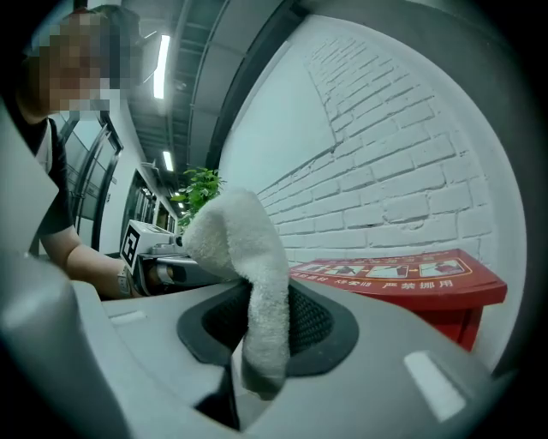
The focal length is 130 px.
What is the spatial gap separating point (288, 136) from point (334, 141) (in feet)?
1.143

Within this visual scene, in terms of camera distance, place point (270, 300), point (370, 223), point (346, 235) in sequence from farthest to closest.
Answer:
point (346, 235), point (370, 223), point (270, 300)

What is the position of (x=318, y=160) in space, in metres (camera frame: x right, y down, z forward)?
(0.194, -0.231, 0.503)

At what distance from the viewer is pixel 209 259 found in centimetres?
9.7

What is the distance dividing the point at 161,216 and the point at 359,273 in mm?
7075

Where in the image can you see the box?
(402, 275)

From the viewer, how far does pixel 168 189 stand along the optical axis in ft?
15.778

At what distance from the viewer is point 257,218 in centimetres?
9.6

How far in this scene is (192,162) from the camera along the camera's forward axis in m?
3.328

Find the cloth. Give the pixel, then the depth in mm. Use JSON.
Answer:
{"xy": [249, 266], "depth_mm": 86}

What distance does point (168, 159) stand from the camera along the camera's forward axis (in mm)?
3169

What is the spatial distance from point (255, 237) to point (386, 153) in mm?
440

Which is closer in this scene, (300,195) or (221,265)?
(221,265)

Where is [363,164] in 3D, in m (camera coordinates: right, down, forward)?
(0.289, -0.164, 0.347)

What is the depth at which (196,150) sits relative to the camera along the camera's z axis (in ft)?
9.555

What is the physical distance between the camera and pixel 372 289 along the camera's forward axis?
0.394 feet

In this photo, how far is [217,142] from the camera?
112.63 inches

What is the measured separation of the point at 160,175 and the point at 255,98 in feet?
15.774

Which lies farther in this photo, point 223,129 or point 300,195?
point 223,129
